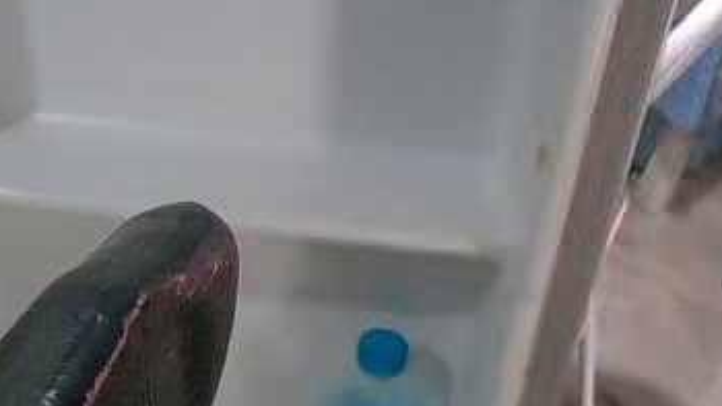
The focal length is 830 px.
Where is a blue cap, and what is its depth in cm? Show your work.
Location: (380, 351)
Opposite edges: (357, 353), (409, 353)
Apparent size = 409 - 357 = 52 px
Actual size ≈ 3.1 cm
Depth = focal length × actual size / apparent size = 830 × 3.1 / 52 = 49.5 cm
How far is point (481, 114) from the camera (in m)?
0.425
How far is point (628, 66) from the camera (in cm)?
40.6
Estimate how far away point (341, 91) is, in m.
0.426
